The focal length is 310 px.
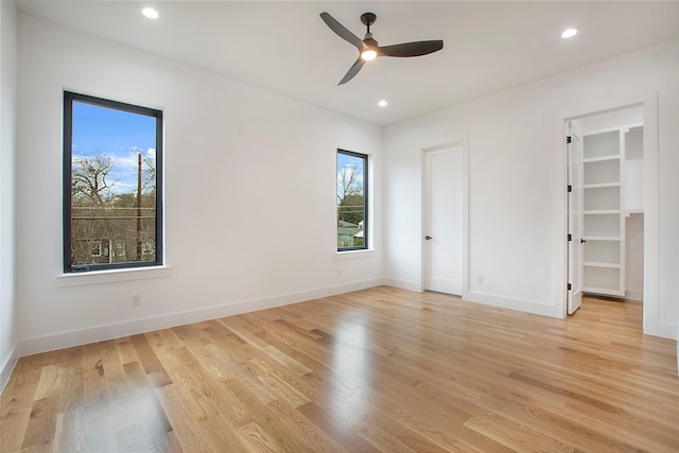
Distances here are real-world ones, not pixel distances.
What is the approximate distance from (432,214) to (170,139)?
3.92 meters

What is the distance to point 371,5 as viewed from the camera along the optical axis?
2.51 metres

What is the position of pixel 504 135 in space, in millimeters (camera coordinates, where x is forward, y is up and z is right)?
(4156, 1234, 2231)

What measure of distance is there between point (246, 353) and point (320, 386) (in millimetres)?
882

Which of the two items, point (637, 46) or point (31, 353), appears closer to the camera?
point (31, 353)

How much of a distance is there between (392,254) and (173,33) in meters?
4.36

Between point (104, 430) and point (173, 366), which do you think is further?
point (173, 366)

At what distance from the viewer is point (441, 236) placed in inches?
198

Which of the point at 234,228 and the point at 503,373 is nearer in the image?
the point at 503,373

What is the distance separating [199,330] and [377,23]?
3.47m

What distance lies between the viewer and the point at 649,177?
3104 mm

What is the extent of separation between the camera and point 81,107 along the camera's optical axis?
300 cm

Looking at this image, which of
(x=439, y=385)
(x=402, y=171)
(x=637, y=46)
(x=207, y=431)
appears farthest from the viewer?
(x=402, y=171)

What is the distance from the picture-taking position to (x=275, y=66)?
11.5 ft

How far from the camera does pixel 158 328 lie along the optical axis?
3.25 meters

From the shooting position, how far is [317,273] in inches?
185

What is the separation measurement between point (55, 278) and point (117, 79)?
198 centimetres

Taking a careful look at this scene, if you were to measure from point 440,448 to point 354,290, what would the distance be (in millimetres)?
3632

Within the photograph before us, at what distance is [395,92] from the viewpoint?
13.8 ft

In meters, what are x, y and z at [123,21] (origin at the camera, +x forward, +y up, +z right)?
(2.74, 1.82, -1.92)

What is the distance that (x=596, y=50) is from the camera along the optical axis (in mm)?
3158

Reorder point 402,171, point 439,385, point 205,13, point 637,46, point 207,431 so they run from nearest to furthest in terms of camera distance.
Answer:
point 207,431 → point 439,385 → point 205,13 → point 637,46 → point 402,171

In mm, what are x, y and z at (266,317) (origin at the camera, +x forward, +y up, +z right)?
(3717, -1103, -879)
